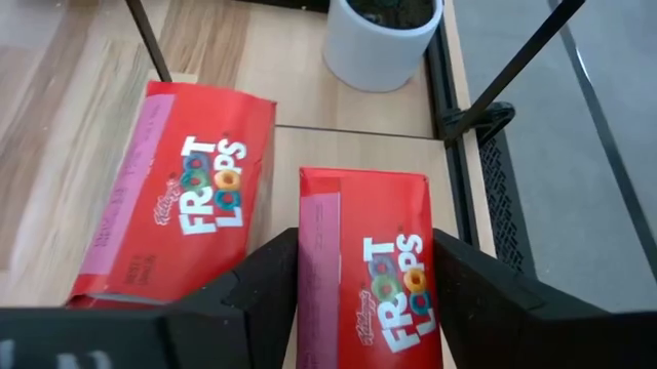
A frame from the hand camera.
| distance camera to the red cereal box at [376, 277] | 88 mm |
